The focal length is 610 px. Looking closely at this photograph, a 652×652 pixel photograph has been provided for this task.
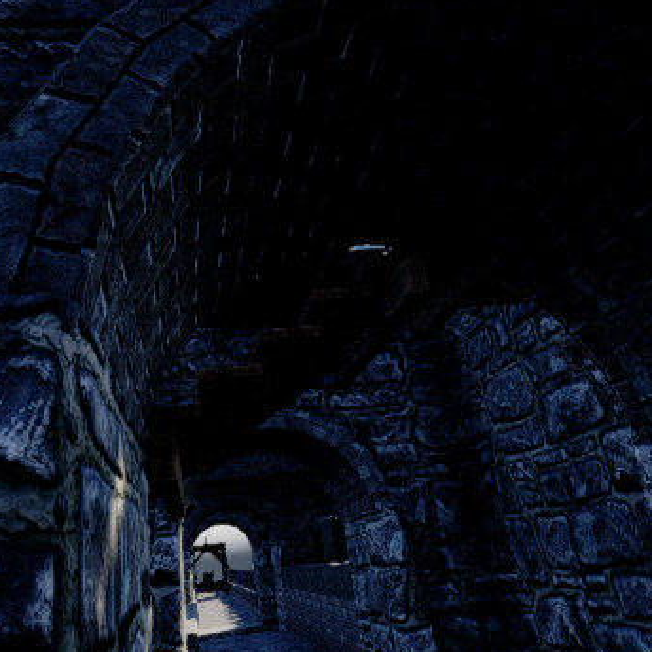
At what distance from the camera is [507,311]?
8.22m

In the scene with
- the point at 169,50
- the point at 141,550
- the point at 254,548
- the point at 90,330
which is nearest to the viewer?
the point at 90,330

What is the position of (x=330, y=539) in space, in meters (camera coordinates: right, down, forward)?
(0.01, 5.00, 15.44)

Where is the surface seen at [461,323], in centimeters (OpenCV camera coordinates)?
(200, -11, 953)

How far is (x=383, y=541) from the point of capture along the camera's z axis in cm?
902

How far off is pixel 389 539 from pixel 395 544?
0.10 m

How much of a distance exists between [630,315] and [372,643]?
8054 millimetres

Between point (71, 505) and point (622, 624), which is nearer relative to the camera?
point (71, 505)

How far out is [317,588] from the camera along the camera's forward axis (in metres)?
14.2

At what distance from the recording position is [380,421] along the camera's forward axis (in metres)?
9.81

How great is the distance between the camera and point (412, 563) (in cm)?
896

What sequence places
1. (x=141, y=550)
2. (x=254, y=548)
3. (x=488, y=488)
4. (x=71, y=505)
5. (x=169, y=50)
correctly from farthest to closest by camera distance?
1. (x=254, y=548)
2. (x=488, y=488)
3. (x=141, y=550)
4. (x=169, y=50)
5. (x=71, y=505)

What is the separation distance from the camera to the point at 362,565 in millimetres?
10080

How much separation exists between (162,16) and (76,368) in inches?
40.6

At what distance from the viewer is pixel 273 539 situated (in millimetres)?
20777

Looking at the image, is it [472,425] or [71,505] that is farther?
[472,425]

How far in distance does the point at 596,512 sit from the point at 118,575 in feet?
20.6

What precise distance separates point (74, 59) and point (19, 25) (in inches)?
11.9

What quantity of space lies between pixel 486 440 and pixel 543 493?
1.37 metres

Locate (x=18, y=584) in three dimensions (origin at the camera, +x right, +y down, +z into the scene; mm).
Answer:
(-515, 423, 1018)

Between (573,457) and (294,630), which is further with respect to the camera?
(294,630)

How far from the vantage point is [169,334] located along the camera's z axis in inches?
115

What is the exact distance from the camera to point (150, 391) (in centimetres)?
297
